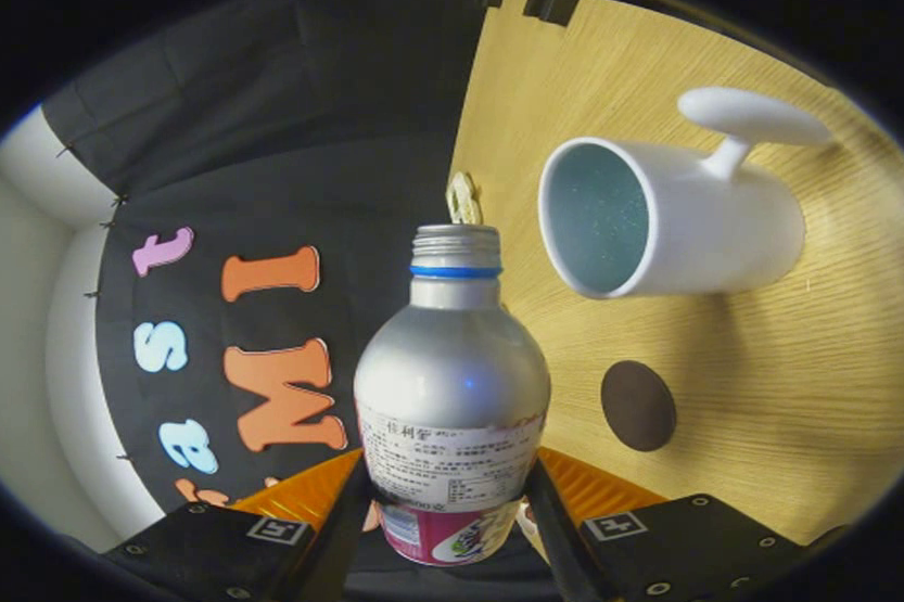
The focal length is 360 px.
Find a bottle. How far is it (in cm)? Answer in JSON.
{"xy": [454, 387], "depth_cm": 8.9}
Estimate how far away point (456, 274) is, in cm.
9.5
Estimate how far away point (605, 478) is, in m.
0.099
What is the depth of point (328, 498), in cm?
9.5
